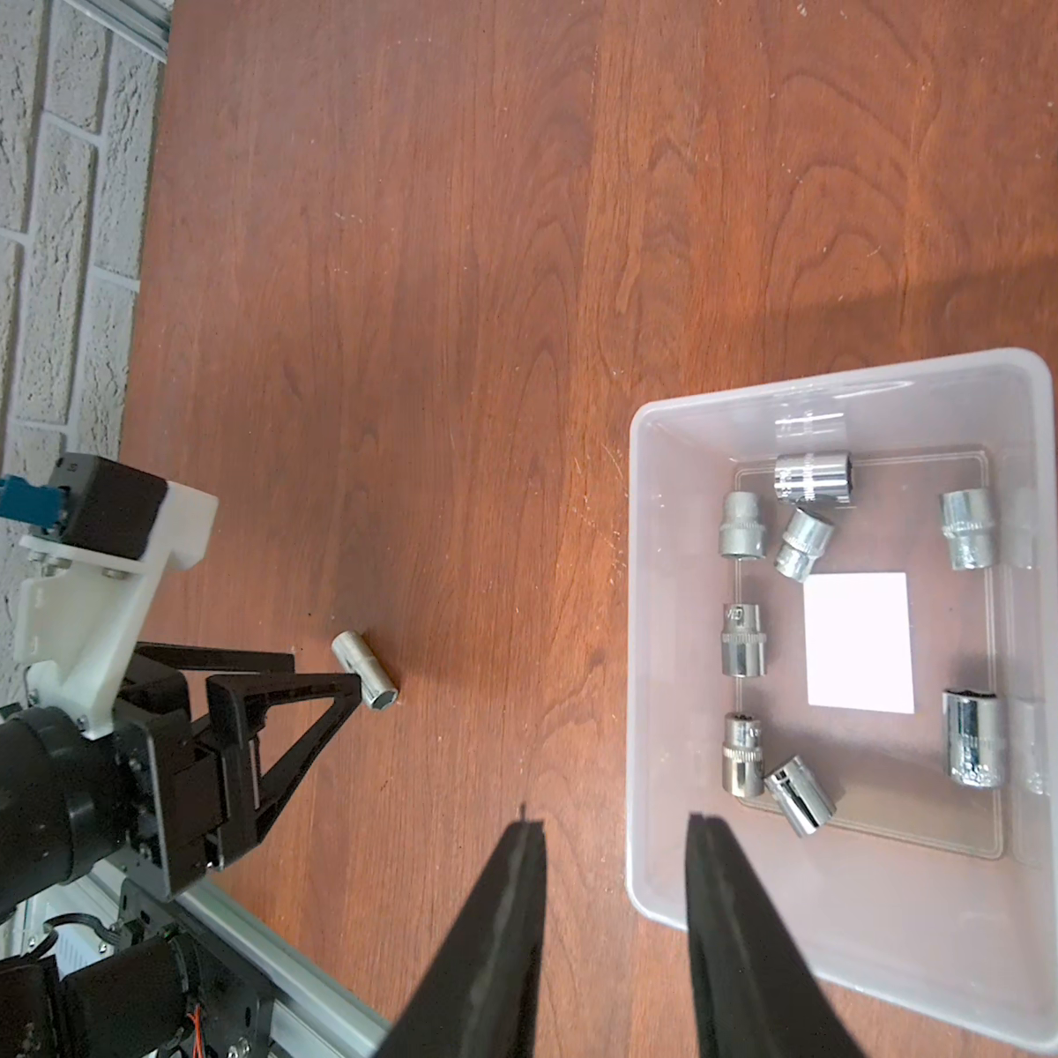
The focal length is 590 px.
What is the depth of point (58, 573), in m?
0.221
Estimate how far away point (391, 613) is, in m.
0.345
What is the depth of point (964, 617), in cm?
19.9
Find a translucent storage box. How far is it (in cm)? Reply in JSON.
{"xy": [921, 897], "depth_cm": 19.6}
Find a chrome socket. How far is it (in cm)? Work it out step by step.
Location: (809, 534)
Endpoints: (789, 577), (816, 515)
Size in the image = √((816 - 789)² + (577 - 515)²) = 68 px
Actual size ≈ 2.3 cm
Distance = focal length · actual size / size in the image = 590 · 2.3 / 68 = 20.0 cm
